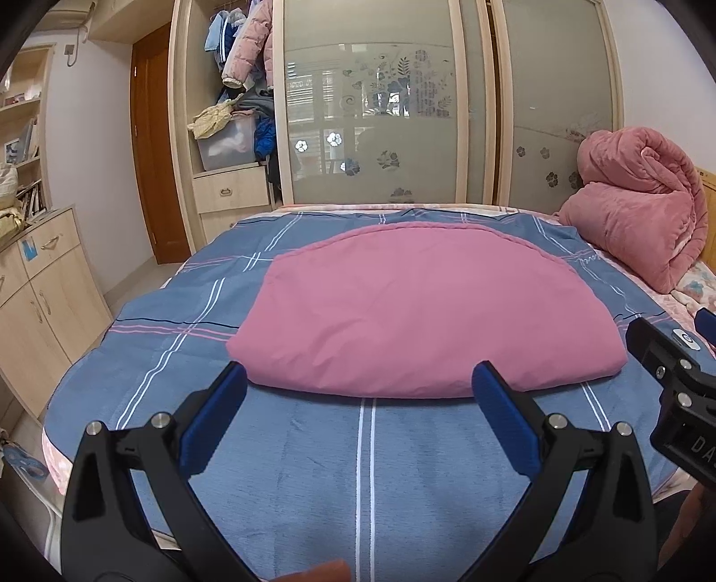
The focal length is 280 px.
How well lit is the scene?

Fairly bright and evenly lit

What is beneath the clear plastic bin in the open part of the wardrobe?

A light wooden drawer is beneath the bin.

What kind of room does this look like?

It looks like a bedroom with a large bed in front of a wardrobe.

farther from camera: the pink garment at pixel (416, 309) or the blue plaid bedspread at pixel (313, 470)? Answer in JSON.

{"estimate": "pink garment"}

Taking depth into account, what's the distance between the blue plaid bedspread at pixel (313, 470) and the pink garment at pixel (416, 309)? Measure in cm. Answer in JSON.

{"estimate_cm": 21.4}

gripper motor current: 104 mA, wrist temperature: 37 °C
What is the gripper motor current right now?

104 mA

